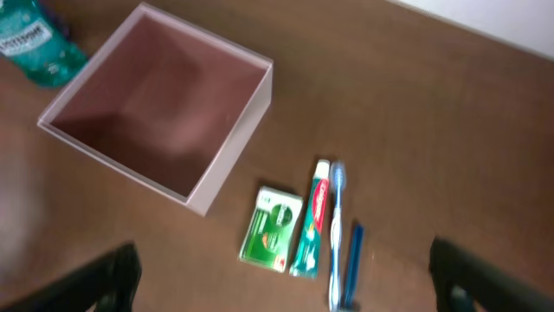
Input: Please say if the green soap packet @ (266, 243) is on the left or right of the tool.
Output: left
Input: How far am I from the blue toothbrush @ (338, 168), measured at the fingertips?
Output: 11.5 inches
Input: how far till the fingertips are even with the green soap packet @ (266, 243)
Output: 7.4 inches
